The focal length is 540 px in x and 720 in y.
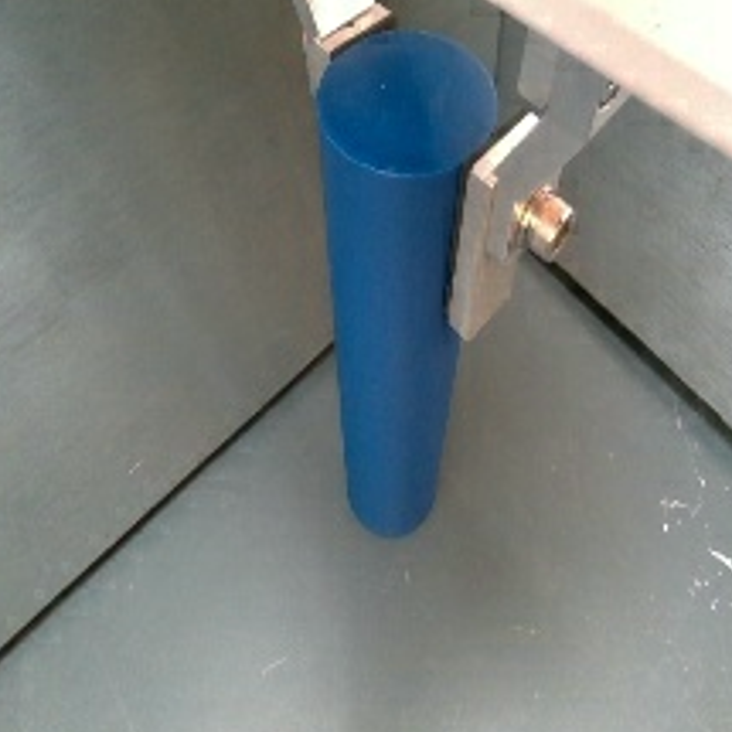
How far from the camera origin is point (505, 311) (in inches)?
11.03

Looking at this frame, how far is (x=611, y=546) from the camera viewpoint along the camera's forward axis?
226 mm

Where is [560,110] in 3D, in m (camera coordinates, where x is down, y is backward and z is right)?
(-0.037, -0.100, 0.037)

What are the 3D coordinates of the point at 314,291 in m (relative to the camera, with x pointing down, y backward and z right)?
(-0.027, -0.257, -0.024)

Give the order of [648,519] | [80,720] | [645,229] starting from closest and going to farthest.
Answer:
1. [80,720]
2. [648,519]
3. [645,229]

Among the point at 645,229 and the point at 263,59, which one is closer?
the point at 263,59

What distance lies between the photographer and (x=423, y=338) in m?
0.155

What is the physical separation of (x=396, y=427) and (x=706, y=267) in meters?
0.168

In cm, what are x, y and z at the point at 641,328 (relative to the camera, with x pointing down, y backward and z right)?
(-1.4, -25.9, 13.6)

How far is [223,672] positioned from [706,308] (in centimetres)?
24.3

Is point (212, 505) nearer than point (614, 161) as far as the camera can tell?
Yes

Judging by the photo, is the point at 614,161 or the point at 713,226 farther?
the point at 614,161

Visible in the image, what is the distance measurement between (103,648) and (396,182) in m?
0.186

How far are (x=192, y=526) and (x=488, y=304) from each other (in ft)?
0.513

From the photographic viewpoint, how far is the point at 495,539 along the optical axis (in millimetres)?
229

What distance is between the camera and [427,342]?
0.515 ft

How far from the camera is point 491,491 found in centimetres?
23.8

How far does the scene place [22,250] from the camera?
0.649 ft

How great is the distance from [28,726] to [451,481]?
18.0 centimetres

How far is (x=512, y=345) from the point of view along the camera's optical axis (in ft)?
0.891

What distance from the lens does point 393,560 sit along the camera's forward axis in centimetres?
22.6

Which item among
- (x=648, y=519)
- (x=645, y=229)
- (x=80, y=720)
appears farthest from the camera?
(x=645, y=229)
